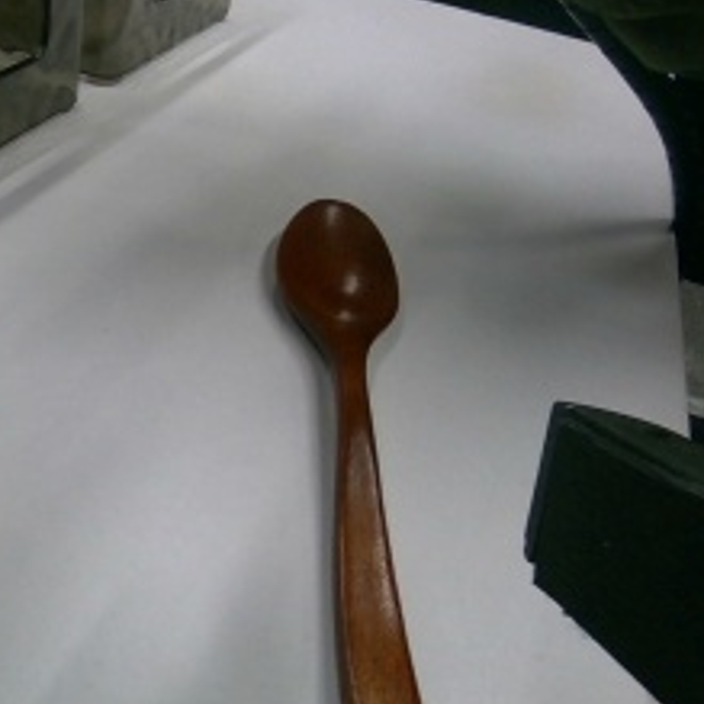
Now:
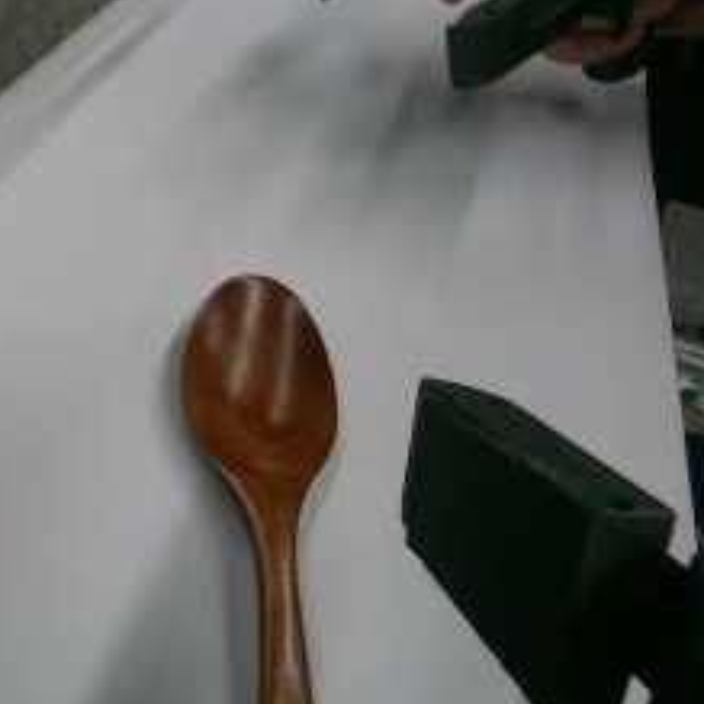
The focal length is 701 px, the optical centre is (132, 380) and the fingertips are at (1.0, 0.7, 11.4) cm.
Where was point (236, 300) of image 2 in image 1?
[318, 216]
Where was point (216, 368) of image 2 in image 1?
[304, 255]
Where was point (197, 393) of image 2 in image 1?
[289, 271]
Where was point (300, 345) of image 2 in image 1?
[368, 245]
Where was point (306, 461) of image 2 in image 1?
[374, 317]
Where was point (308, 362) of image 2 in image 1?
[375, 256]
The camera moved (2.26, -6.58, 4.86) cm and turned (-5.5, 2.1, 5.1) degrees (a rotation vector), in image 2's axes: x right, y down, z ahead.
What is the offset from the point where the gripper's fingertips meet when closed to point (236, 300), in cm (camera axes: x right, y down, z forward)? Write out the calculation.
Same point in image 1: (318, 216)
Lens distortion: small
Corrected for the turn = (318, 216) rotated by (5.5, -2.1, -5.1) degrees = (277, 130)
Parallax in y = 130 - 300 = -170 px
Pixels from centre = 130 - 380 = -250 px
Depth = (focal length * move down - pixels from centre * move ahead) / parallax = (701 * (-6.58) - (-250) * 4.86) / (-170) = (-4612.58 - (-1215)) / (-170) = -3397.58 / (-170) = 20.0 cm
Right of the camera = (x - centre x) * depth / focal length = (236 - 132) * 20.0 / 701 = 3.0 cm
Down from the camera = (y - centre y) * depth / focal length = (300 - 380) * 20.0 / 701 = -2.3 cm
From the fingertips = (right, down, depth) - fingertips = (3.0, -2.3, 20.0) - (1.0, 0.7, 11.4) = (2.0, -3.0, 8.6) cm
Is that point where the fingertips would close? no
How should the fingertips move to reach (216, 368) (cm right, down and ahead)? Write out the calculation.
Same point in image 1: (304, 255)
Lens distortion: small
Corrected for the turn = (304, 255) rotated by (5.5, -2.1, -5.1) degrees = (266, 171)
Parallax in y = 171 - 368 = -197 px
Pixels from centre = 171 - 380 = -209 px
Depth = (focal length * move down - pixels from centre * move ahead) / parallax = (701 * (-6.58) - (-209) * 4.86) / (-197) = (-4612.58 - (-1015.74)) / (-197) = -3596.84 / (-197) = 18.3 cm
Right of the camera = (x - centre x) * depth / focal length = (216 - 132) * 18.3 / 701 = 2.2 cm
Down from the camera = (y - centre y) * depth / focal length = (368 - 380) * 18.3 / 701 = -0.3 cm
From the fingertips = (right, down, depth) - fingertips = (2.2, -0.3, 18.3) - (1.0, 0.7, 11.4) = (1.2, -1.0, 6.9) cm
Is that point where the fingertips would close? no
